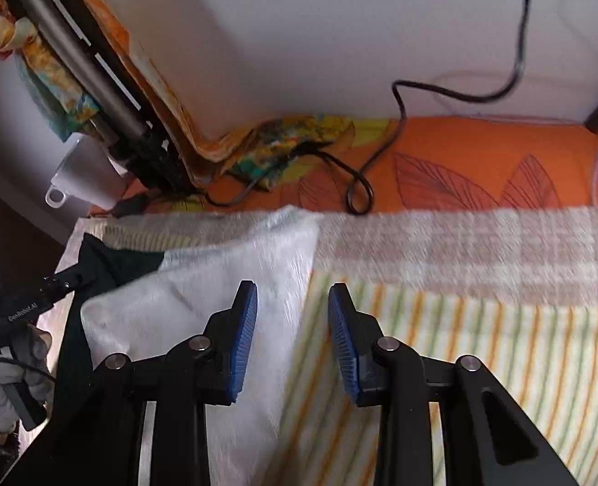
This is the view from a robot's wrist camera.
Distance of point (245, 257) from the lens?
around 6.0 inches
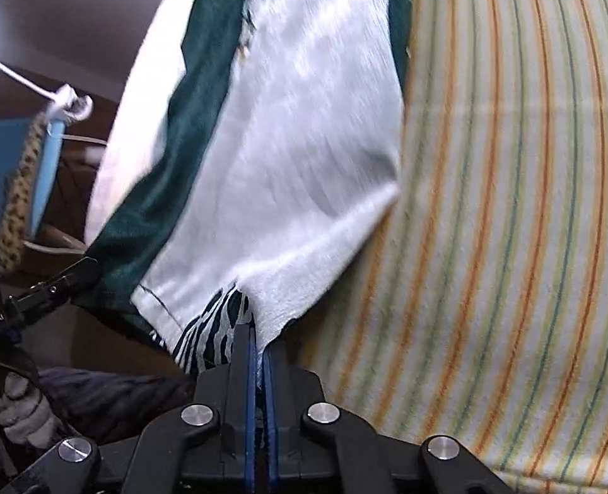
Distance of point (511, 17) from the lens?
around 4.7 inches
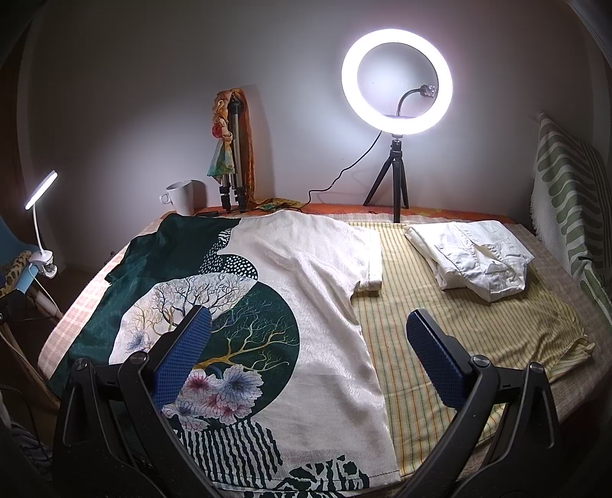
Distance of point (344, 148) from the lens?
around 22.6 inches
